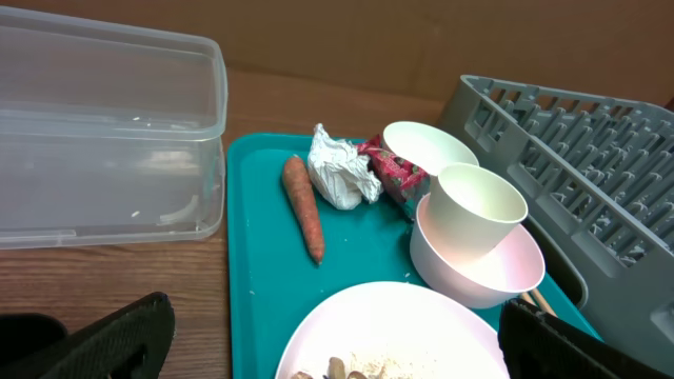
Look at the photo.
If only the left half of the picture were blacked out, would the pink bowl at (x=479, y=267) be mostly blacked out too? no
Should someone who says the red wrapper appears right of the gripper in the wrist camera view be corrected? no
